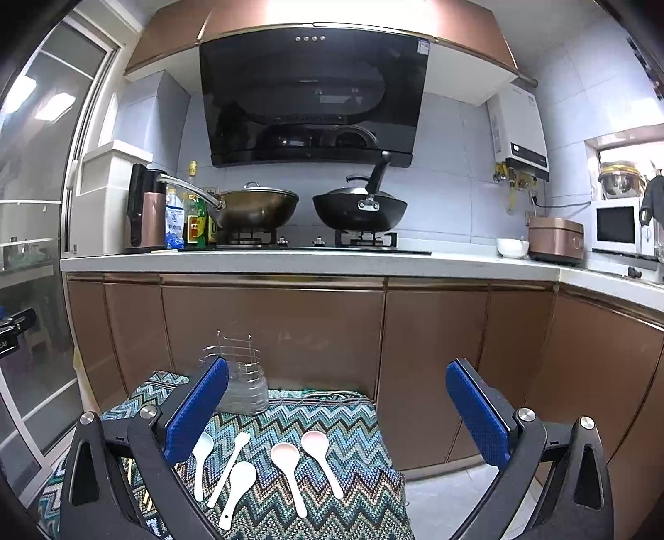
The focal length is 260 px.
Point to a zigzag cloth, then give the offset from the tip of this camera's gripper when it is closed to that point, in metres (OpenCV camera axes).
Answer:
(357, 424), offset (0.039, 0.252, 0.337)

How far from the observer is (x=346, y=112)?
2.418 ft

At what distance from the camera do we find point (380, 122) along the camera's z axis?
863 millimetres

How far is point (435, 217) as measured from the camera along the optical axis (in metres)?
1.11

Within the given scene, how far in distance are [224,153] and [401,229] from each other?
86.4 cm

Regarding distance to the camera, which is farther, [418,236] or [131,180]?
[418,236]

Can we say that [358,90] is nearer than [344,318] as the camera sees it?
No

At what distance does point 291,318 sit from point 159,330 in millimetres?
385

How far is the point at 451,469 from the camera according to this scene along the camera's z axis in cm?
70.6

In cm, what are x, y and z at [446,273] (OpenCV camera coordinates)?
(25.5, -2.3, 56.2)

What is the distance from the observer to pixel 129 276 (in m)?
0.53

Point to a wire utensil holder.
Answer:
(241,374)

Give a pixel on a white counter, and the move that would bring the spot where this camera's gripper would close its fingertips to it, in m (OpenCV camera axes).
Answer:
(291, 262), offset (-0.101, -0.081, 0.413)

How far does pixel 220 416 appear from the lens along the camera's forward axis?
458 millimetres

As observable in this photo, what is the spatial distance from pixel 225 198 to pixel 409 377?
27.95 inches

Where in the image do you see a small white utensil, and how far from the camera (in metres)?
(230, 461), 0.335 metres

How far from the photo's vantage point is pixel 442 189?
1087 mm

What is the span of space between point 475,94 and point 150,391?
1.76 metres

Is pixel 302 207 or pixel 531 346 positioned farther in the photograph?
pixel 302 207

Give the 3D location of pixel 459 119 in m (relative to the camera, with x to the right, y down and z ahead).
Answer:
(0.634, -0.852, 1.020)

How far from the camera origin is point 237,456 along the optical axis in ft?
1.16
